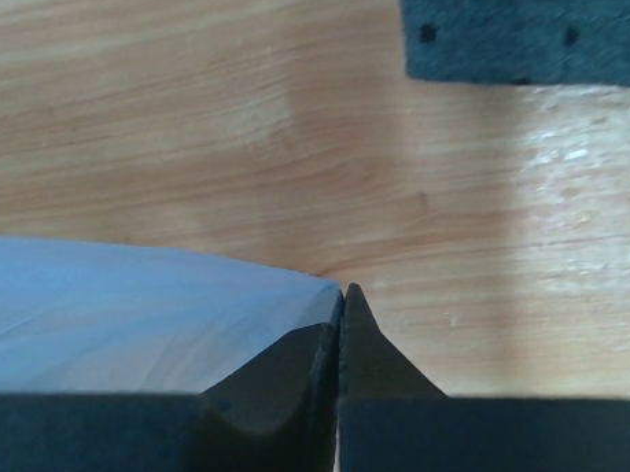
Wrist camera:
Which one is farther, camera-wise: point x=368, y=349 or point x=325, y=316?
Point x=325, y=316
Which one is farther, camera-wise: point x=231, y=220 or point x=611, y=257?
Point x=231, y=220
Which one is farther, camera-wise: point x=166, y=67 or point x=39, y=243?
Point x=39, y=243
